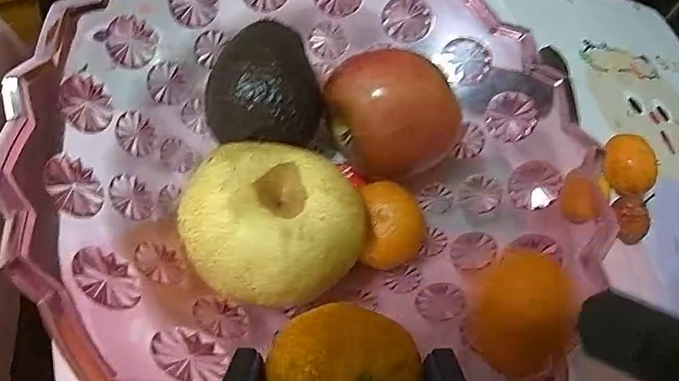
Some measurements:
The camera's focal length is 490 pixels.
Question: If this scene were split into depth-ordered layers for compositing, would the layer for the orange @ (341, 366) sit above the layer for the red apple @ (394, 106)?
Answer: yes

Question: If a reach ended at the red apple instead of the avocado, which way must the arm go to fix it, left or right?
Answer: left

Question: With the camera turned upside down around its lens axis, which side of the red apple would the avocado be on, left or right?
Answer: right

